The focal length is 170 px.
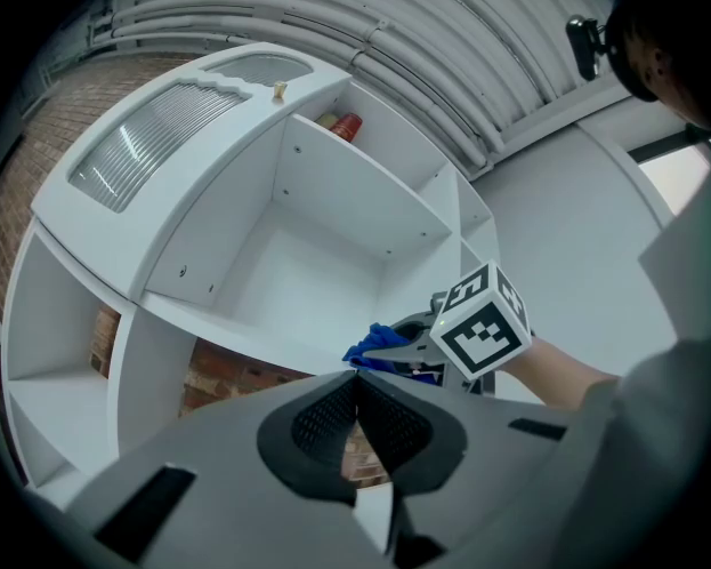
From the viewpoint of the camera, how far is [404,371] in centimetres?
18.4

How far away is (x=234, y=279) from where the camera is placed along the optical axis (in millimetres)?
338

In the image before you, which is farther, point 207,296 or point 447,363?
point 207,296

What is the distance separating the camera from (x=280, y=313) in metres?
0.38

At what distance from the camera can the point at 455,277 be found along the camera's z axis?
315mm

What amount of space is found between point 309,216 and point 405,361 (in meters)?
0.41

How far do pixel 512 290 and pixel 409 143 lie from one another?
1.782ft

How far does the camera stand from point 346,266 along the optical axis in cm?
47.9

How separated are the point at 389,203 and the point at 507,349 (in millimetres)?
315

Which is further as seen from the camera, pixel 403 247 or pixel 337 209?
pixel 403 247

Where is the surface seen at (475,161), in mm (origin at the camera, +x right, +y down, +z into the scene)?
(769, -794, 839)

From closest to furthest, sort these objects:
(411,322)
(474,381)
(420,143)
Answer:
(474,381) < (411,322) < (420,143)

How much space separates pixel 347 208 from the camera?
375mm

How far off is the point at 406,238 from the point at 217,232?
0.39 metres

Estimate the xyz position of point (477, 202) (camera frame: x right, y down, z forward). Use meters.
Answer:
(0.458, -0.309, 0.534)

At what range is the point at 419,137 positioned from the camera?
1.362 ft

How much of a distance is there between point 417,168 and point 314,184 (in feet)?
1.28

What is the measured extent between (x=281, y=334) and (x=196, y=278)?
0.717 ft

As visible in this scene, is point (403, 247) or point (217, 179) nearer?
point (217, 179)

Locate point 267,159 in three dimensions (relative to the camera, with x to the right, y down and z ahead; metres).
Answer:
(-0.151, -0.216, 0.241)

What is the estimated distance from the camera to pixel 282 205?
1.361ft

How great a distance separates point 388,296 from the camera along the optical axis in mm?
465

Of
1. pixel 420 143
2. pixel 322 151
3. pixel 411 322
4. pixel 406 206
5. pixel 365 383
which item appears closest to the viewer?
pixel 365 383
